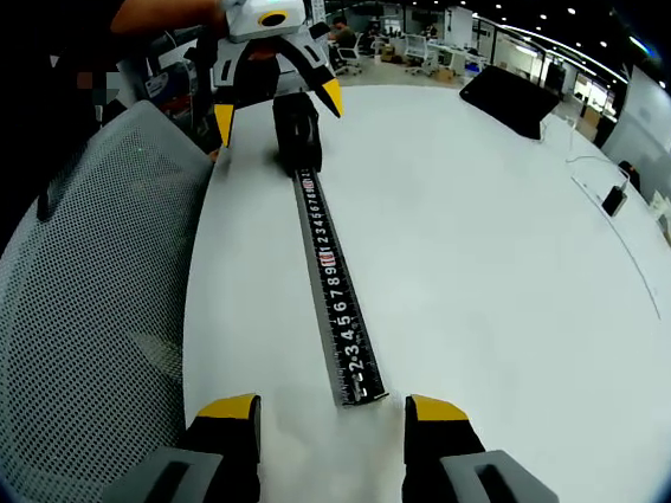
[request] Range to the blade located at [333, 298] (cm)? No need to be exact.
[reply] Approximately 16 cm.
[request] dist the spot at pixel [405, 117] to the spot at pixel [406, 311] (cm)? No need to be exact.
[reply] Approximately 34 cm.
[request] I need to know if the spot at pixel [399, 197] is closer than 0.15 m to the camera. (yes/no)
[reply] No.
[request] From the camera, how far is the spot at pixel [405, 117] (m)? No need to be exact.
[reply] Approximately 0.37 m.
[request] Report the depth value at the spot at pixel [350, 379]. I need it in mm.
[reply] Approximately 124 mm.
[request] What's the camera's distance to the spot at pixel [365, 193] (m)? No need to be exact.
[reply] Approximately 0.24 m.
